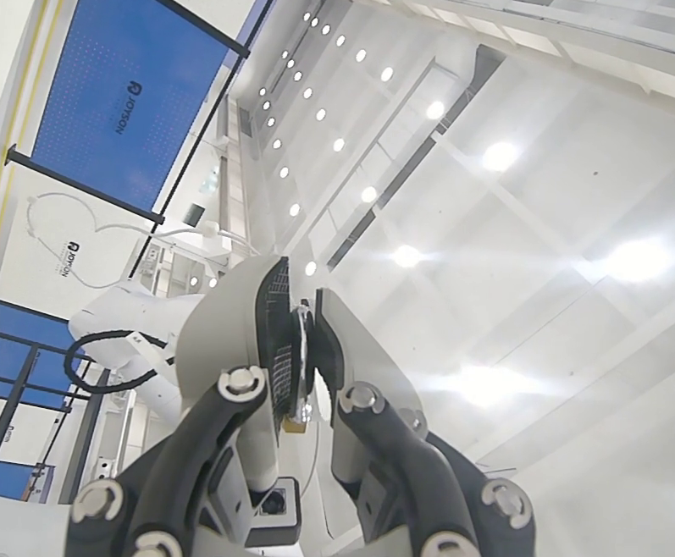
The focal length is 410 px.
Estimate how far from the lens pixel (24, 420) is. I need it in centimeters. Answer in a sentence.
Pixel (24, 420) lies at roughly 511.2 centimeters from the camera.
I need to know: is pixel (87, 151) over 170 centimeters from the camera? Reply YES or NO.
YES.
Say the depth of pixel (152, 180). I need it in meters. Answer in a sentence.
From the lens, pixel (152, 180) is about 3.270 meters away.
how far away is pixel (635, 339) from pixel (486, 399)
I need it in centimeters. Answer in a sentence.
Pixel (486, 399) and pixel (635, 339) sit about 229.5 centimeters from each other.
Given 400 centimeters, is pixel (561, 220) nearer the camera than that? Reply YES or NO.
NO.
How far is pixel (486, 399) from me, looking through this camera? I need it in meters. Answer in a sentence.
Looking through the camera, pixel (486, 399) is about 6.744 meters away.
